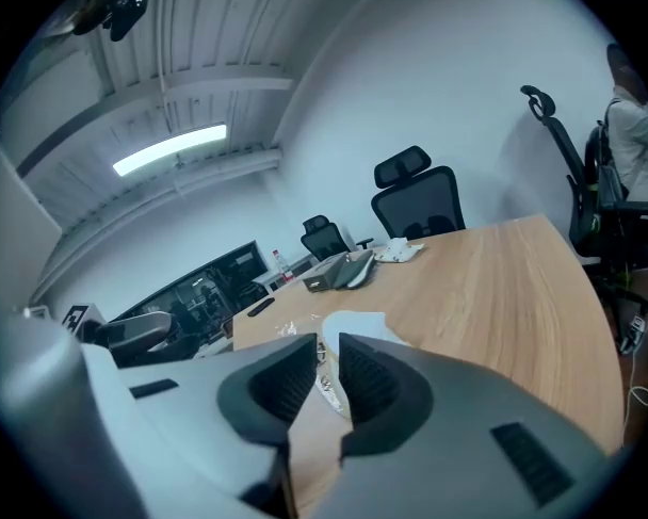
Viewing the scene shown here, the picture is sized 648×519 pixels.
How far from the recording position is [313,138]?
173.1cm

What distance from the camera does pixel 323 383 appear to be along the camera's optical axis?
22.2cm

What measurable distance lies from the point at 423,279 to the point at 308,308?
37.2 cm

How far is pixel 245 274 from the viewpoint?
2788 millimetres

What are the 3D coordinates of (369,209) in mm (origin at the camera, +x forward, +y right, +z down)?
(1697, 498, -553)

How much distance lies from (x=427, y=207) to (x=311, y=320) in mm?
896

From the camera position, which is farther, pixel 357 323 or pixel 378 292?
pixel 378 292

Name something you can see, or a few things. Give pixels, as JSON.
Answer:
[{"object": "white slipper", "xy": [354, 331]}]

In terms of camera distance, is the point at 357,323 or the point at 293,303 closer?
the point at 357,323

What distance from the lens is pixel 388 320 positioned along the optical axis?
301 millimetres

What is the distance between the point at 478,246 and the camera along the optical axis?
0.342 metres

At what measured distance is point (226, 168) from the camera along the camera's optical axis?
6.647 ft

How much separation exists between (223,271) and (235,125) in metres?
2.393

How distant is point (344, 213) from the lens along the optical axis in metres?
1.996

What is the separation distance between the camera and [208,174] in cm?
189.2

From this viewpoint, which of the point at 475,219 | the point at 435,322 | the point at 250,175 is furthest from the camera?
the point at 250,175

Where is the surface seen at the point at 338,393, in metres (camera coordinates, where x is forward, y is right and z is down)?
(0.189, 0.020, 0.190)

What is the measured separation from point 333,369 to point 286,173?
2.934 meters
